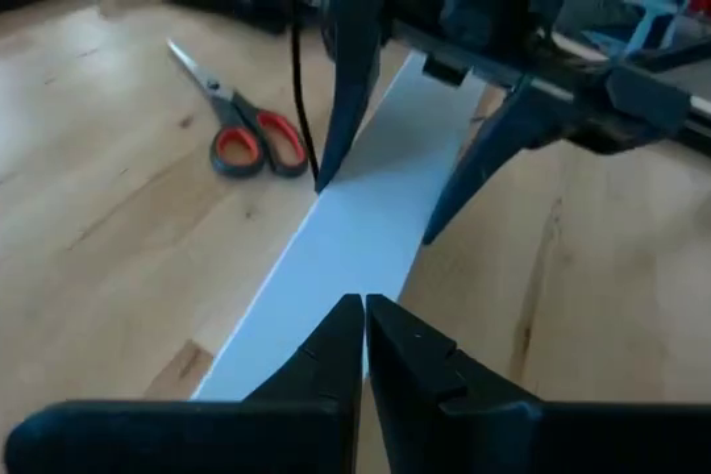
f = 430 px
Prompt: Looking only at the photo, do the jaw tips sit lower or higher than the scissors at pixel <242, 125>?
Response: lower

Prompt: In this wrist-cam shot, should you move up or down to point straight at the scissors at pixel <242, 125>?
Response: up

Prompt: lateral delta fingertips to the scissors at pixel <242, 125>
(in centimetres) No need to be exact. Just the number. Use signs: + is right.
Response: -7

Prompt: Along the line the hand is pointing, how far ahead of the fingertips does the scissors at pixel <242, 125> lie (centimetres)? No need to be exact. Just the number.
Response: 24

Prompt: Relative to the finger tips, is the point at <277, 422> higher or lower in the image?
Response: lower

